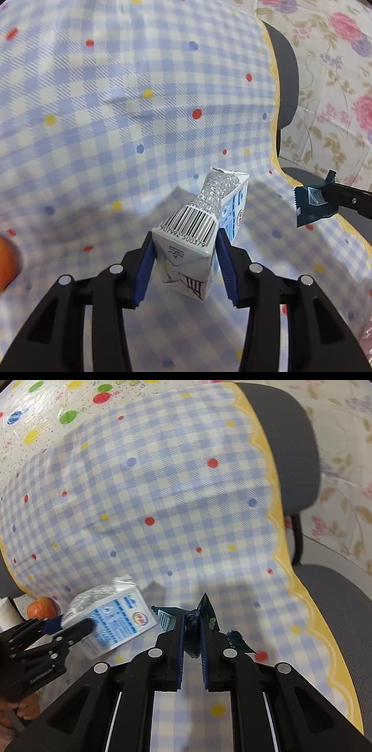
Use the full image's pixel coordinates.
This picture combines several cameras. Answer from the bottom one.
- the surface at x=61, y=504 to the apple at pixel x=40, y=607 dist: 9.3 in
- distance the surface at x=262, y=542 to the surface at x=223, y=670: 9.9 in
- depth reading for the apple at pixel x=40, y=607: 11.5 in
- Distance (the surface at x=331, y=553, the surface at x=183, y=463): 16.4 in
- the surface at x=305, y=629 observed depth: 6.9 in
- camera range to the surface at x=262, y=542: 10.8 in
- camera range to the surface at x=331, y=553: 13.7 in
